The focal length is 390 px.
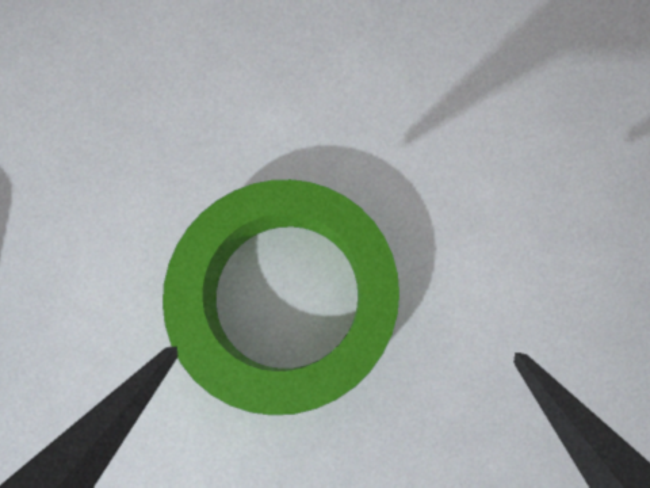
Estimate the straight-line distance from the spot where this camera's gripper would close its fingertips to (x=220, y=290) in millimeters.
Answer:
115

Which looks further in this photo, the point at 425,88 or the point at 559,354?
the point at 425,88

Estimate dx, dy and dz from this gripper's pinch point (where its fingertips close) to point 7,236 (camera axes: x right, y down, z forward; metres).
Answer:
(-0.180, -0.037, 0.105)

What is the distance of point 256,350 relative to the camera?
0.20 meters

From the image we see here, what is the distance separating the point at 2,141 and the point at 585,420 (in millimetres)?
305

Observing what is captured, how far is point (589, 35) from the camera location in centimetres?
25.1

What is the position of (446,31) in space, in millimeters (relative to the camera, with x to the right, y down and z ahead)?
(80, -139, 253)

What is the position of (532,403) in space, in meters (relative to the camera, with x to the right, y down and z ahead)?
(0.108, 0.082, 0.197)

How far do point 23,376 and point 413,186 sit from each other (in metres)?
0.23

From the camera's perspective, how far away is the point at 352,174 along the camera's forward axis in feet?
0.75

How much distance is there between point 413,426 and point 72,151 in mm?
244

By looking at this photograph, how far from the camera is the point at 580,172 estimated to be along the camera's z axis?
0.23 m

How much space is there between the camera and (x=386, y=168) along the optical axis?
0.23m

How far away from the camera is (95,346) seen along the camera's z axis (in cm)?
20.7

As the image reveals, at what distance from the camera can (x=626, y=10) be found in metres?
0.26

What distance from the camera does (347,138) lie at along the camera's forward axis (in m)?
0.23

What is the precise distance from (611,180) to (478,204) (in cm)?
8.3

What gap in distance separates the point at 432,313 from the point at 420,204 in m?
0.06

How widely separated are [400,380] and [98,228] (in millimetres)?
184

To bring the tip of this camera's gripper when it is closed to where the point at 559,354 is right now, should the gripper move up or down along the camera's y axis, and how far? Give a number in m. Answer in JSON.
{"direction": "down", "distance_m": 0.026}

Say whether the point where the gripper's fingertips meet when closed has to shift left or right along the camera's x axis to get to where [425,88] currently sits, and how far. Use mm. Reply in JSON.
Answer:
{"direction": "right", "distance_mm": 58}

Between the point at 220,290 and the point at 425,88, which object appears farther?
the point at 425,88

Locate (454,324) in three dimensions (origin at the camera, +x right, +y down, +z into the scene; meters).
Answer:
(0.070, 0.043, 0.207)

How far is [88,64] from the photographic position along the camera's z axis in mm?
249
